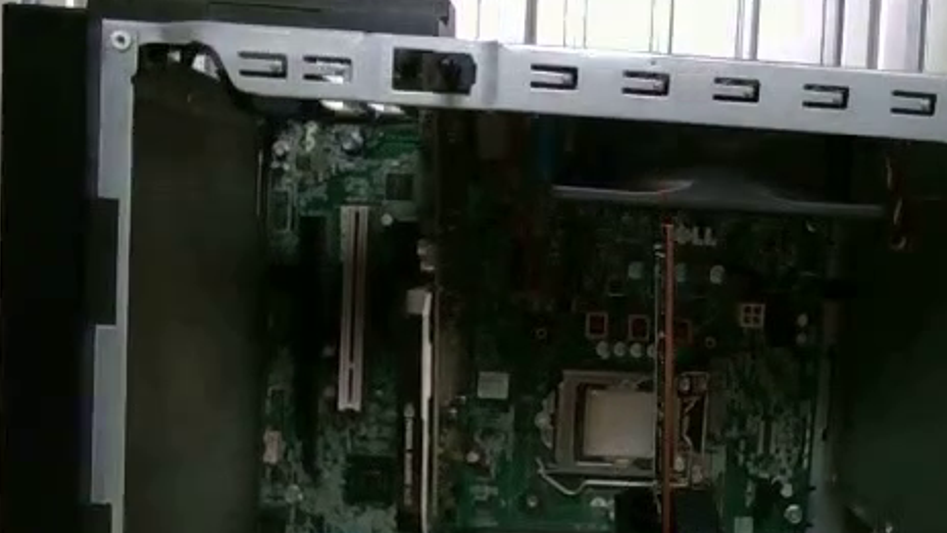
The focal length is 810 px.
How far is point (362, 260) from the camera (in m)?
0.34
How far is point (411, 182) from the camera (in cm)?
35.0
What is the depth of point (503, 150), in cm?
33.8
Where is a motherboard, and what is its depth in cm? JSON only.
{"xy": [476, 325], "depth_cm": 35.5}
